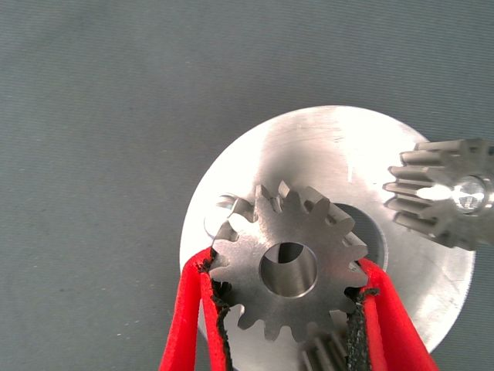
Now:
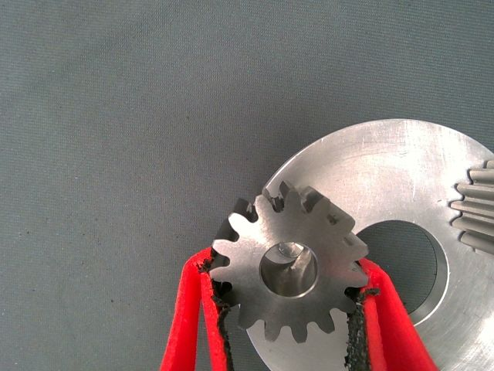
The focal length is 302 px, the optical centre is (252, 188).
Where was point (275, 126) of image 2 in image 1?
[216, 115]
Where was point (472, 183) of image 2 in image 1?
[404, 165]
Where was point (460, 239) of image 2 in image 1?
[396, 221]
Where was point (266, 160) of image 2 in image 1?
[208, 148]
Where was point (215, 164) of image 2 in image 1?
[159, 153]
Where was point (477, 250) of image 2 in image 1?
[412, 230]
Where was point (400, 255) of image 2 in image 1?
hidden
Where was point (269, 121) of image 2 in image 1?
[210, 110]
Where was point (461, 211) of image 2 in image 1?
[396, 193]
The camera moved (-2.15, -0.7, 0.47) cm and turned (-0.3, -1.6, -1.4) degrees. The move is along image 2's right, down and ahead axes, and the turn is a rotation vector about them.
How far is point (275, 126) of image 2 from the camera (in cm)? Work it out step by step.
Match in image 1: (216, 115)
Lens distortion: small
Corrected for the turn = (216, 115) rotated by (0.3, 1.6, 1.4) degrees = (226, 113)
Shift in x = 226 - 275 = -49 px
Pixels from centre = 226 - 252 = -26 px
Depth = (focal length * move right - pixels from centre * move ahead) / shift = (302 * (-2.15) - (-26) * 0.47) / (-49) = (-649.3 - (-12.22)) / (-49) = -637.08 / (-49) = 13.0 cm
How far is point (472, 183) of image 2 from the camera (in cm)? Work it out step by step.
Match in image 1: (404, 165)
Lens distortion: small
Corrected for the turn = (404, 165) rotated by (0.3, 1.6, 1.4) degrees = (415, 167)
Shift in x = 415 - 472 = -57 px
Pixels from centre = 415 - 252 = 163 px
Depth = (focal length * move right - pixels from centre * move ahead) / shift = (302 * (-2.15) - 163 * 0.47) / (-57) = (-649.3 - 76.61) / (-57) = -725.91 / (-57) = 12.7 cm
